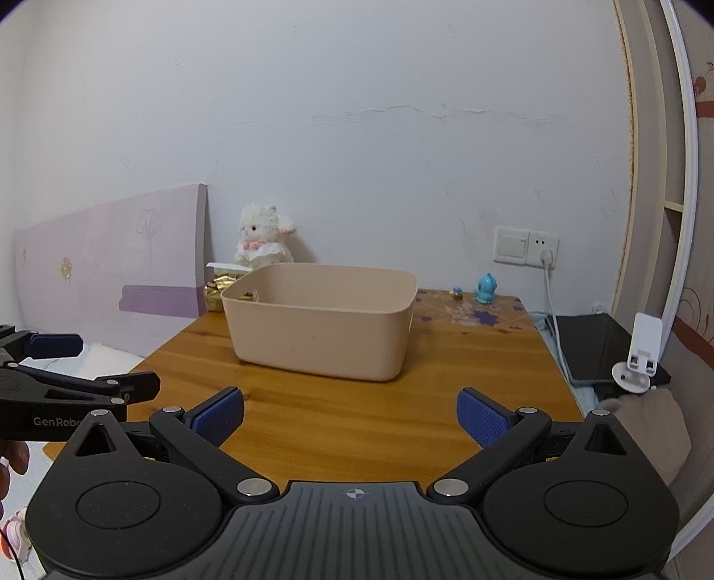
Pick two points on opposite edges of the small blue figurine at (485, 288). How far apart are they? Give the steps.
Real size ≈ 7.4 cm
Endpoints: (481, 303), (490, 273)
Size in the image = sqrt((490 - 481)^2 + (303 - 273)^2) = 31 px
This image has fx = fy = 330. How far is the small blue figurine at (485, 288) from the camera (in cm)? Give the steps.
Distance from the camera = focal length * real size / size in the image = 330 * 7.4 / 31 = 78.8 cm
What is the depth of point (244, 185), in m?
0.832
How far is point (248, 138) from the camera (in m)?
0.776
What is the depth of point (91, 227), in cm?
91.3
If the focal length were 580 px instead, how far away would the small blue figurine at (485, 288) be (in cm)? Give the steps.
Distance from the camera = focal length * real size / size in the image = 580 * 7.4 / 31 = 138.5 cm
